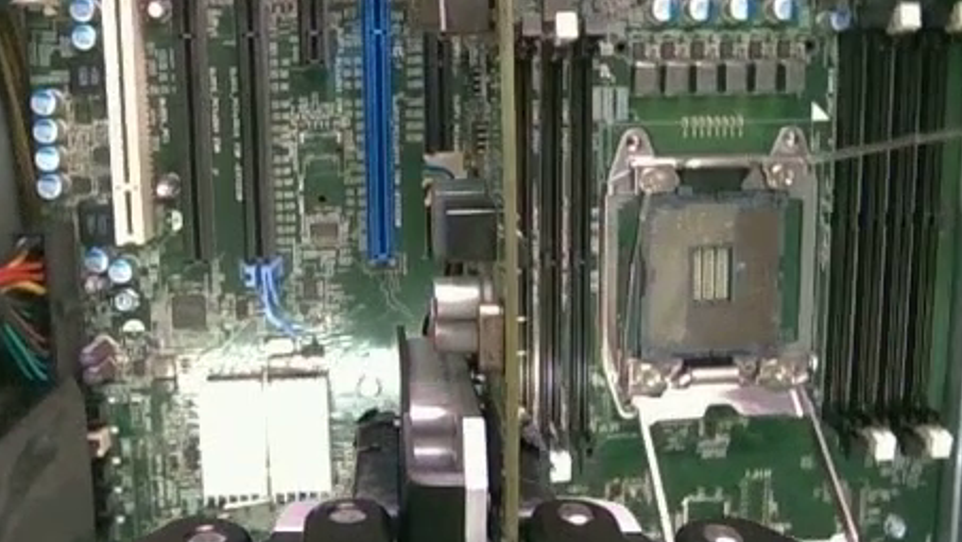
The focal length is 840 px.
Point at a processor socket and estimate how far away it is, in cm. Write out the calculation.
Location: (712, 277)
Endpoints: (707, 157), (710, 378)
Apparent size = sqrt((710 - 707)^2 + (378 - 157)^2) = 221 px
Real size: about 7.8 cm
Distance from the camera = focal length * real size / apparent size = 840 * 7.8 / 221 = 29.6 cm
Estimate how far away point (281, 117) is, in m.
0.28
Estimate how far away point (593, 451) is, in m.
0.30
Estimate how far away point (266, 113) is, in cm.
27.6
